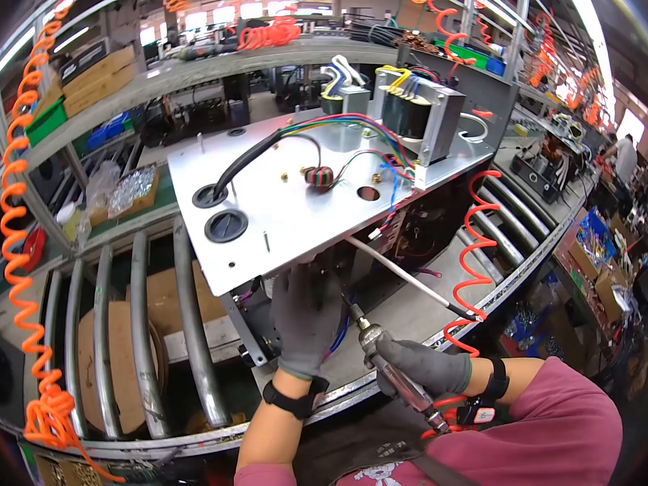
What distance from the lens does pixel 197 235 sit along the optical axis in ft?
0.674

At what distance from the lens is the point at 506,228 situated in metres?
0.757

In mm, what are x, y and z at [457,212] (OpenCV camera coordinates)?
(339, -78, 566)

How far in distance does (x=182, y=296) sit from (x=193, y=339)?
0.104 meters

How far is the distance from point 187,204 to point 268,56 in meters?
0.494

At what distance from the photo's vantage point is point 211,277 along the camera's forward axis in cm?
17.7

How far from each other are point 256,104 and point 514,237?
133.9cm

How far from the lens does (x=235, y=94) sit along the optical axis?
927 mm

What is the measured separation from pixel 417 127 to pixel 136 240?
0.762m

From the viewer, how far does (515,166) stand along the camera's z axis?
86.3cm

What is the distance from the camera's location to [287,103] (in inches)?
41.79

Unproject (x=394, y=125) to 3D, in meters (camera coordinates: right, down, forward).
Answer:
(0.094, -0.156, 0.296)

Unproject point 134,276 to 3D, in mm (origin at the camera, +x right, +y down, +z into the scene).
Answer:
(-499, 87, 513)

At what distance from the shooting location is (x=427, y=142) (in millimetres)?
277

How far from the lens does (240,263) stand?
188 millimetres

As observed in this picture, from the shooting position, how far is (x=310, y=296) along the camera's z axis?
0.947 ft

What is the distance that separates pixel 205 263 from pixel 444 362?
0.947 feet

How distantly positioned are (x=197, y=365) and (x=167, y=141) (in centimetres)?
104.9
